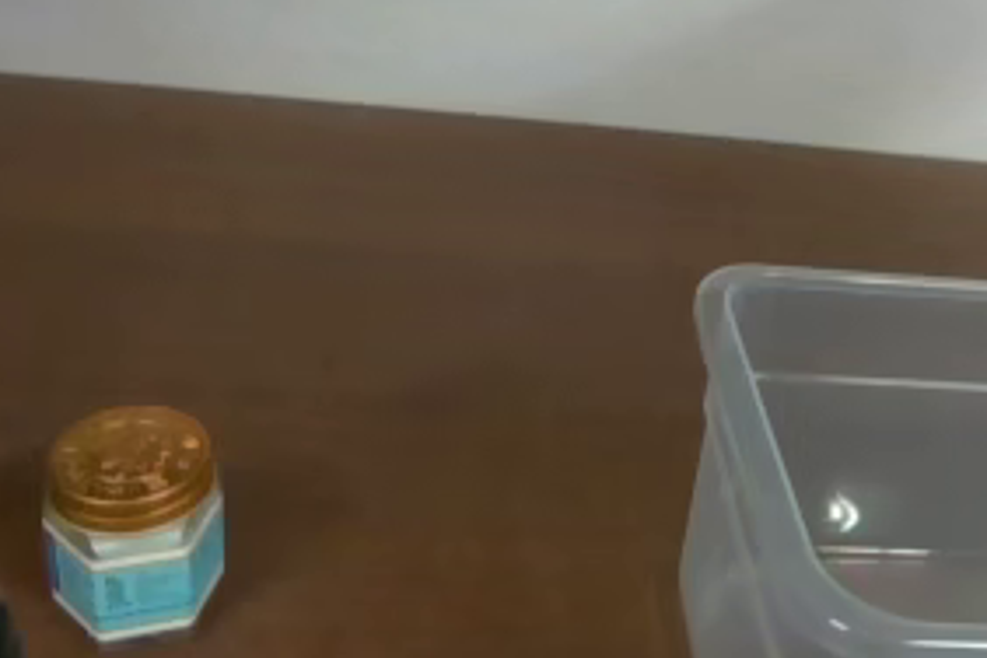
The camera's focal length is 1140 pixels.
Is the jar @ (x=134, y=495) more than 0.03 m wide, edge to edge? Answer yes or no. Yes.
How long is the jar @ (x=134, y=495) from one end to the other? 0.059 m.
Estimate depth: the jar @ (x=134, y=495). 0.276 m.
